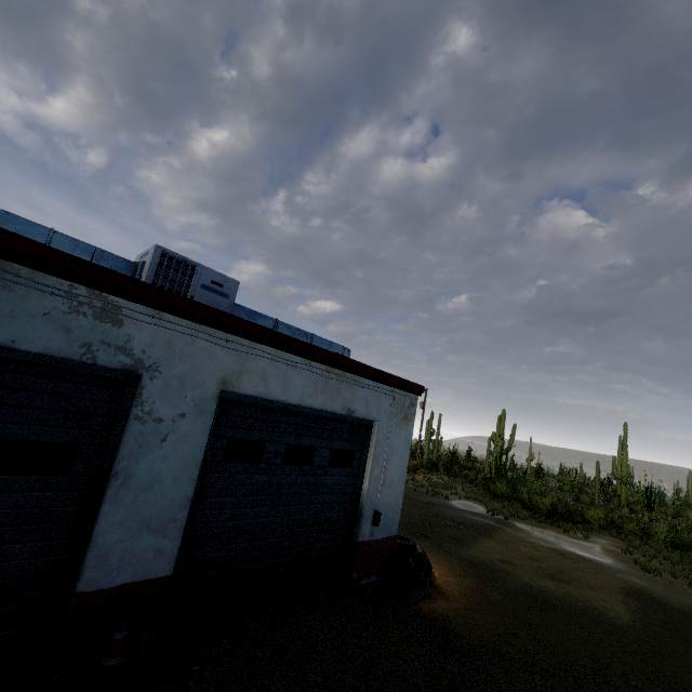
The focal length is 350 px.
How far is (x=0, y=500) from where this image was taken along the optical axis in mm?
3404

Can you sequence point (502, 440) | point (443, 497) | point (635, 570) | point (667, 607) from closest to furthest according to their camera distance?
point (667, 607) < point (635, 570) < point (443, 497) < point (502, 440)

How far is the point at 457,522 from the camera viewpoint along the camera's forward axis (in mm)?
15734

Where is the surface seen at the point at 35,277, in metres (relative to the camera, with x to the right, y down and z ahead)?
(-3.11, -0.69, 3.46)

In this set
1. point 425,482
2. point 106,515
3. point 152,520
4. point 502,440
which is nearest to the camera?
point 106,515

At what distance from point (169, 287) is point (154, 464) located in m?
2.58

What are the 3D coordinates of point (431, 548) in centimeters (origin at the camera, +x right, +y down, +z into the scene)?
(267, 631, 1077)

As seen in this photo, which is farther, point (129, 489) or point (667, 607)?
point (667, 607)

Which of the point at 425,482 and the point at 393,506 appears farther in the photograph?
the point at 425,482

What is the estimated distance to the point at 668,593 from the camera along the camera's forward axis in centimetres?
1152

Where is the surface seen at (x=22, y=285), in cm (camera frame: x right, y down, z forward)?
(-318, -59, 340)

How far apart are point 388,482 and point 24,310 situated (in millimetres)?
6738

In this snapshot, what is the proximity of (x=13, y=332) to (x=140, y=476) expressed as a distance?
2.01 metres

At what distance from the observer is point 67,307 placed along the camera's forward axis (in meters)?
3.65

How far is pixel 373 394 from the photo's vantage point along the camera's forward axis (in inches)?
284

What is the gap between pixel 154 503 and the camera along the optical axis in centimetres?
423

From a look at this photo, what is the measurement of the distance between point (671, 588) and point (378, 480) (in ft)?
43.7

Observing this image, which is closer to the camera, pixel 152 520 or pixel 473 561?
pixel 152 520

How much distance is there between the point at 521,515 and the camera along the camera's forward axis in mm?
20672

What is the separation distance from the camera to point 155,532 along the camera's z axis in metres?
4.24

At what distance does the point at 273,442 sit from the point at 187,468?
1.43 metres

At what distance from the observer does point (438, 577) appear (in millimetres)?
8367

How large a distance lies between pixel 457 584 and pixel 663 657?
3999mm
